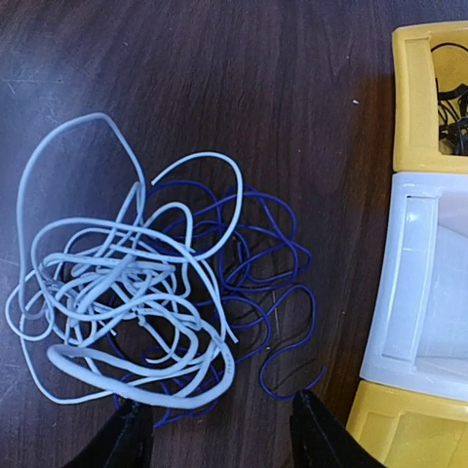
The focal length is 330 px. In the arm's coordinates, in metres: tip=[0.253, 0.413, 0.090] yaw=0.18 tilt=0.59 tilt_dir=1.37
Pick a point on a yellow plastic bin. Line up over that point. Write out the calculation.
Yellow plastic bin: pixel (409, 429)
Going straight down, the gripper lands at: (186, 355)
Gap right in the picture ≈ 0.166 m
Gap up in the picture ≈ -0.084 m
Picture right, in the arm's axes = (cos(yaw), sin(yaw)) = (cos(0.18), sin(0.18)) = (0.984, 0.179)
Picture up, in the arm's axes = (-sin(yaw), cos(yaw)) = (-0.179, 0.984)
Move = gap right × picture right + gap up × picture up = 0.166 × (0.984, 0.179) + (-0.084) × (-0.179, 0.984) = (0.178, -0.053) m
Target = tip + move = (0.253, 0.413) + (0.178, -0.053) = (0.431, 0.360) m
Distance to move = √(0.178² + (-0.053)²) = 0.186 m
Lined up before the move (within 0.02 m)? 0.186 ≥ 0.02, so no
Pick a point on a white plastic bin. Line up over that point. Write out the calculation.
White plastic bin: pixel (447, 333)
Going straight down, the gripper lands at: (186, 355)
Gap right in the picture ≈ 0.198 m
Gap up in the picture ≈ -0.013 m (measured in the arm's xy plane; from this camera angle, the point appears above the landing spot)
Picture right, in the arm's axes = (cos(yaw), sin(yaw)) = (cos(0.18), sin(0.18)) = (0.984, 0.179)
Picture up, in the arm's axes = (-sin(yaw), cos(yaw)) = (-0.179, 0.984)
Move = gap right × picture right + gap up × picture up = 0.198 × (0.984, 0.179) + (-0.013) × (-0.179, 0.984) = (0.197, 0.023) m
Target = tip + move = (0.253, 0.413) + (0.197, 0.023) = (0.450, 0.436) m
Distance to move = √(0.197² + 0.023²) = 0.198 m
Lined up before the move (within 0.02 m)? 0.198 ≥ 0.02, so no
